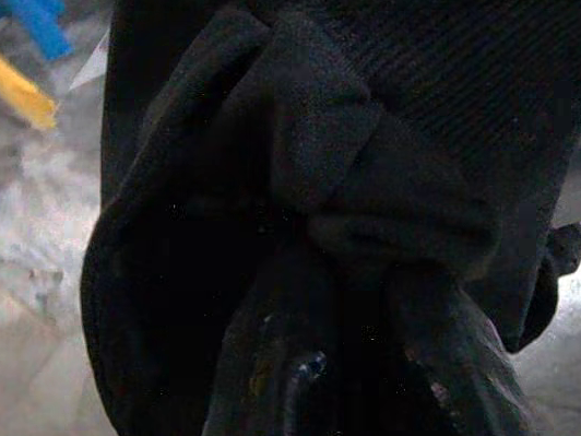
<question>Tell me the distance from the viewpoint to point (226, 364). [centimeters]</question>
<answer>6.2 centimeters.</answer>
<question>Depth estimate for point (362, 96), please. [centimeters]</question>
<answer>6.9 centimeters.</answer>
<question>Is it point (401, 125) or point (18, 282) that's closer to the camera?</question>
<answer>Point (401, 125).</answer>
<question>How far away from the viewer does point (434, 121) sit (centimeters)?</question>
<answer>7.2 centimeters.</answer>
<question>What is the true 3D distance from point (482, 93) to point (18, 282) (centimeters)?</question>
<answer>100.1 centimeters.</answer>
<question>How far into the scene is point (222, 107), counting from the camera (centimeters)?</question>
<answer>7.8 centimeters.</answer>
